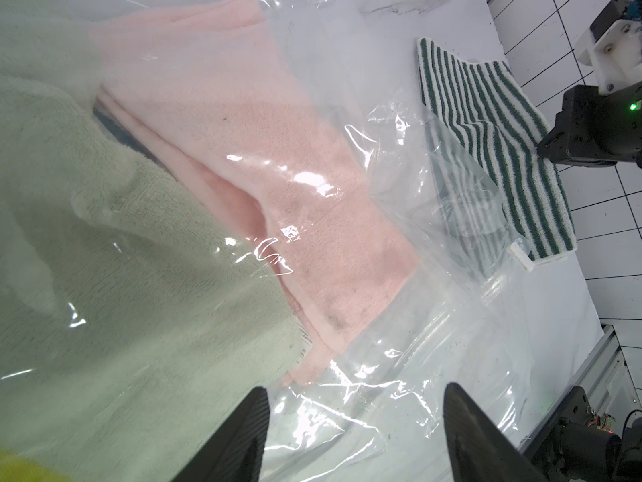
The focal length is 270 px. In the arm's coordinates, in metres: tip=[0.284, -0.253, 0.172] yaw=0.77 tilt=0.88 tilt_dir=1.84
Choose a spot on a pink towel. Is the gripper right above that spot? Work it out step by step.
Pink towel: pixel (202, 89)
Spot straight below the gripper: (251, 354)
Error right in the picture: about -0.062 m
Error up in the picture: about 0.192 m
Picture right, in the arm's axes = (cos(yaw), sin(yaw)) = (cos(0.77), sin(0.77)) = (0.718, 0.696)
Picture up, in the arm's axes = (-sin(yaw), cos(yaw)) = (-0.696, 0.718)
Move = error right * picture right + error up * picture up = -0.062 * (0.718, 0.696) + 0.192 * (-0.696, 0.718) = (-0.178, 0.095) m
Target = tip + move = (0.284, -0.253) + (-0.178, 0.095) = (0.106, -0.158) m
Distance to move = sqrt((-0.178)^2 + 0.095^2) = 0.202 m
Lined up (within 0.02 m)? 0.202 >= 0.02, so no
